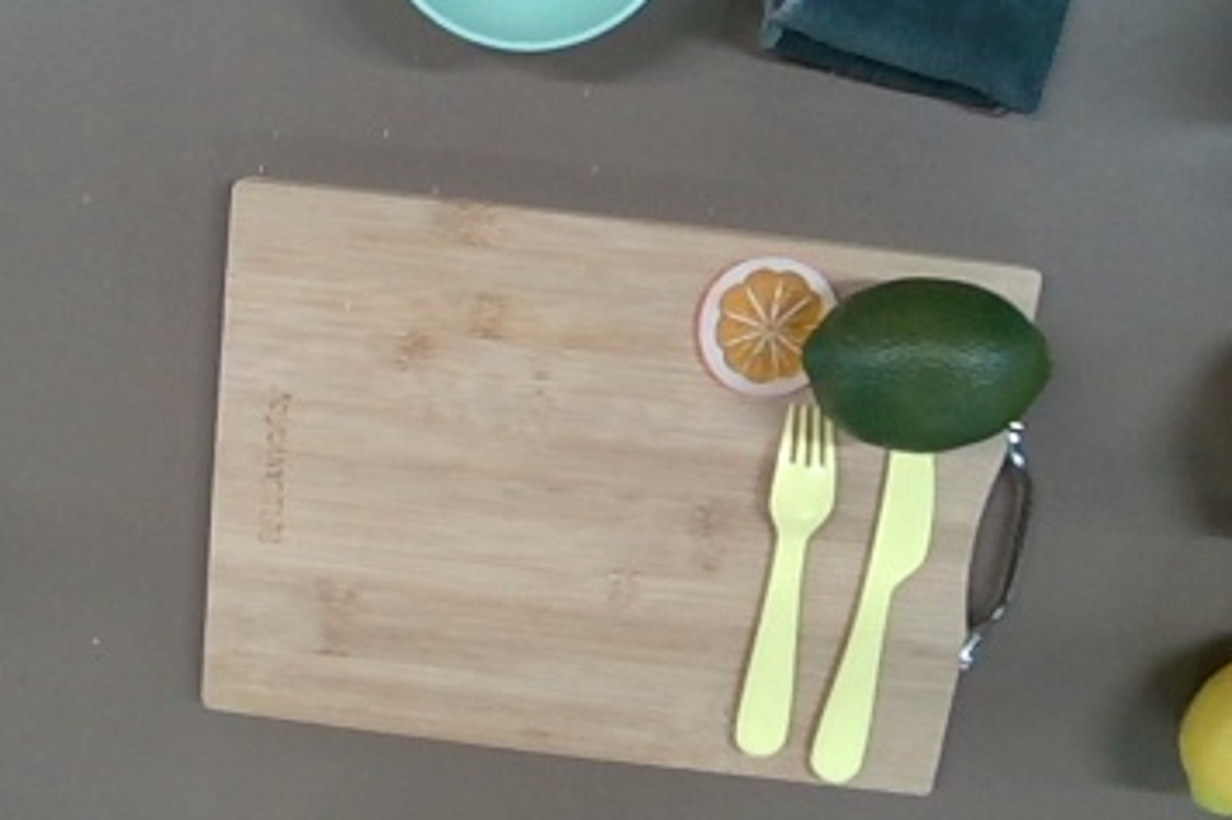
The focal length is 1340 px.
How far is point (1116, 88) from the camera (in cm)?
52.7
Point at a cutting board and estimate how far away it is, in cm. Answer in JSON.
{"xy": [513, 479], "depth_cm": 56.7}
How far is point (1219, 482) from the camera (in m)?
0.56
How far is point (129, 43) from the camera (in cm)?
55.0
